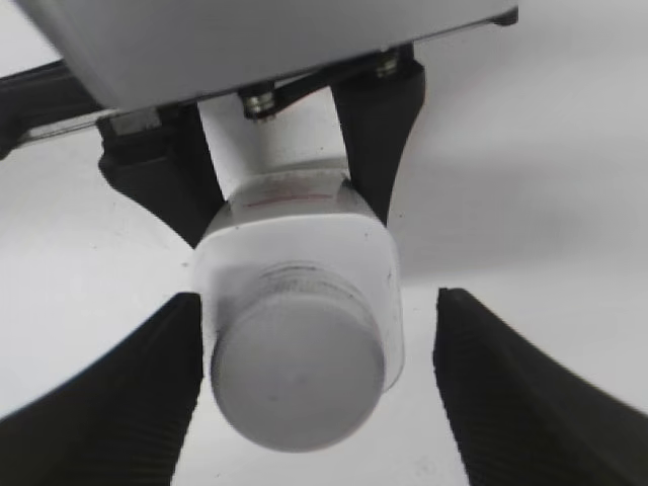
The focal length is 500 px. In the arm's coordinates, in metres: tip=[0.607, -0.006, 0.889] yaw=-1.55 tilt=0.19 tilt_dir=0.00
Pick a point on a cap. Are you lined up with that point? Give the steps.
Cap: at (300, 381)
Where the gripper would land: (321, 328)
Gap right in the image ≈ -0.005 m
Gap up in the image ≈ -0.005 m
Image right, in the arm's axes = (cos(yaw), sin(yaw)) = (cos(-1.55), sin(-1.55)) = (0.021, -1.000)
Image up, in the arm's axes = (-sin(yaw), cos(yaw)) = (1.000, 0.021)
Move = gap right · image right + gap up · image up = -0.005 · (0.021, -1.000) + (-0.005) · (1.000, 0.021) = (-0.005, 0.005) m
Target = tip + move = (0.607, -0.006) + (-0.005, 0.005) = (0.602, -0.001) m
Length of the move = √((-0.005)² + 0.005²) = 0.007 m
Lined up (within 0.02 m)? 0.007 < 0.02, so yes
